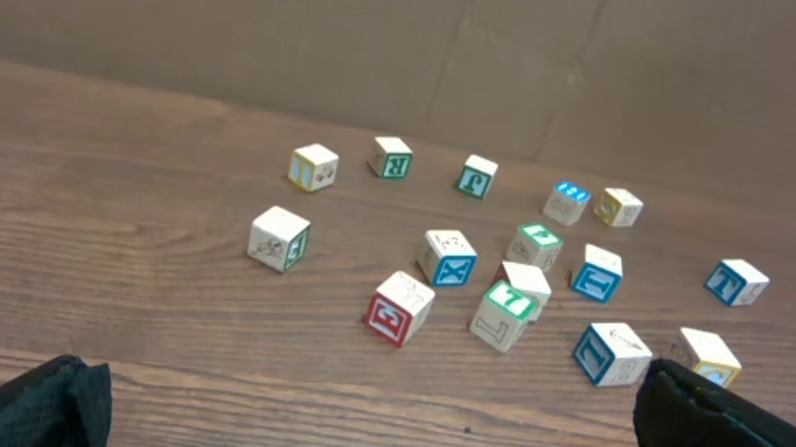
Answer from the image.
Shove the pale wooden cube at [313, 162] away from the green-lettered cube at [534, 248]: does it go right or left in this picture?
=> left
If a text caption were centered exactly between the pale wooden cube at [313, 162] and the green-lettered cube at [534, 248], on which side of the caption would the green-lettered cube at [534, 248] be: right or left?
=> right
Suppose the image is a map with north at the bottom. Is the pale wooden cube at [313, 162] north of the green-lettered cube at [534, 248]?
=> no
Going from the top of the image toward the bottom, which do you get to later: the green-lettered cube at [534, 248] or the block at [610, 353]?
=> the block
